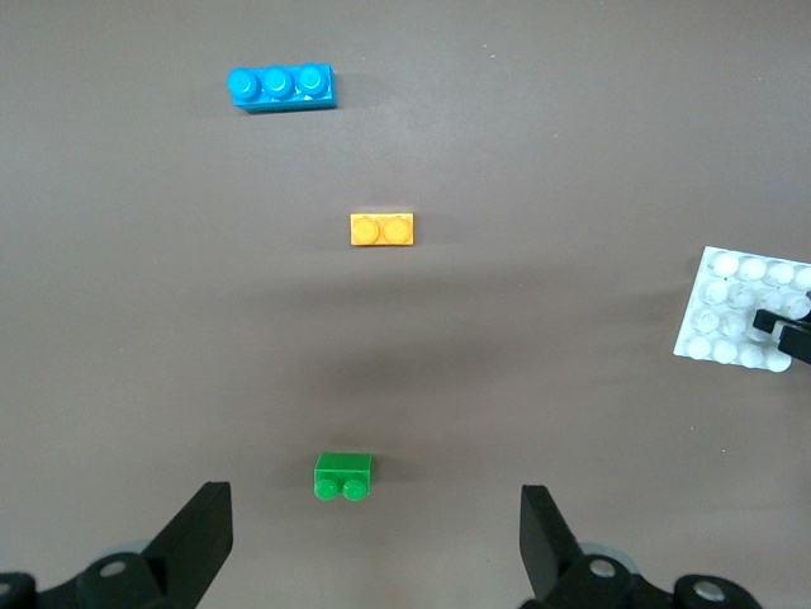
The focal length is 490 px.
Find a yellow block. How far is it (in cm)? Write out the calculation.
Pixel: (373, 229)
Endpoints: (351, 229), (412, 229)
Apparent span = 412 - 351 = 61 px
Real span ≈ 6.0 cm
Depth = focal length · real span / apparent span = 490 · 6.0 / 61 = 48.2 cm
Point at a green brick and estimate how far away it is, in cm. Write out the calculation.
Pixel: (342, 472)
Endpoints: (314, 477), (370, 477)
Apparent span = 370 - 314 = 56 px
Real span ≈ 6.3 cm
Depth = focal length · real span / apparent span = 490 · 6.3 / 56 = 55.1 cm
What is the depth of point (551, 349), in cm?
56.3
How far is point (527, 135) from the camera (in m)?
0.505
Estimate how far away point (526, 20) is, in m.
0.479
